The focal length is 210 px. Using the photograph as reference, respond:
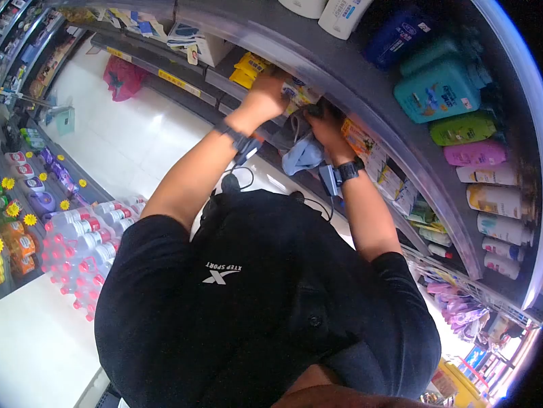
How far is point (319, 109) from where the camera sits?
453mm

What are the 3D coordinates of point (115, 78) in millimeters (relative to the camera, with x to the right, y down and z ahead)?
(-1128, -948, 1016)

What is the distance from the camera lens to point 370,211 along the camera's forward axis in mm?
376

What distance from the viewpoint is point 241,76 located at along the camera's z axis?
0.53 meters

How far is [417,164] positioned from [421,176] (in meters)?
0.03

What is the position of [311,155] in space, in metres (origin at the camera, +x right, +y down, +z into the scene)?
(0.095, -0.114, 0.480)

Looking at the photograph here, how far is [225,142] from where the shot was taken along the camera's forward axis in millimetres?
350

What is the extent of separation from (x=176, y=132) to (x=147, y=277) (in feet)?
4.64

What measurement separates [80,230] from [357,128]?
3.574 feet

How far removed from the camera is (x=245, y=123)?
0.36m

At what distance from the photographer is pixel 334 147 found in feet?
1.38

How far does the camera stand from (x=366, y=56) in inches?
11.27

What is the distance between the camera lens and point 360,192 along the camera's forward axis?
15.53 inches

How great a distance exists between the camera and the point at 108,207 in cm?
89.4

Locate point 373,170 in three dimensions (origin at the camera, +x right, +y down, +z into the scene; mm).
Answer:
(317, -101, 584)

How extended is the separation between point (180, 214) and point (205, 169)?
8.7 centimetres
